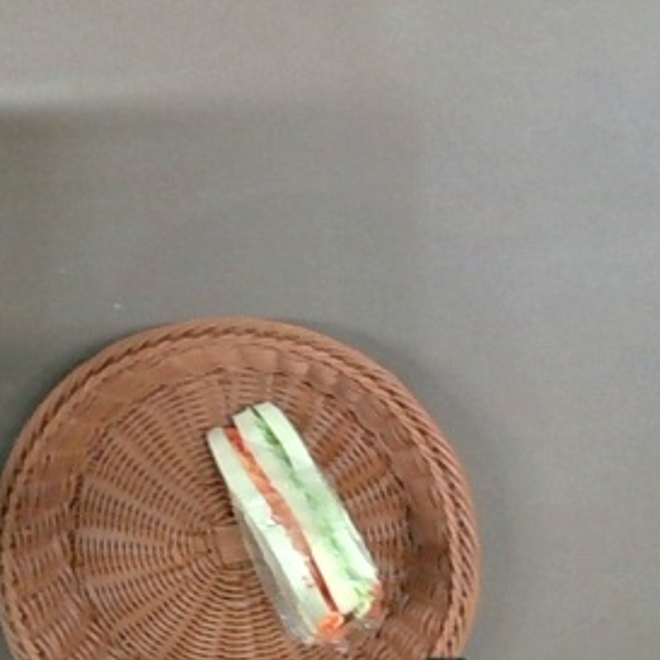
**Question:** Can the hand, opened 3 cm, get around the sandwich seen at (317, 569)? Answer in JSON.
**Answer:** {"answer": false}

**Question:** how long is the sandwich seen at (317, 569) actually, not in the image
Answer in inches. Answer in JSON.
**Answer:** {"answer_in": 5.7}

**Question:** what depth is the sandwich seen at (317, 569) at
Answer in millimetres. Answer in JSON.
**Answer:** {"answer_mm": 496}

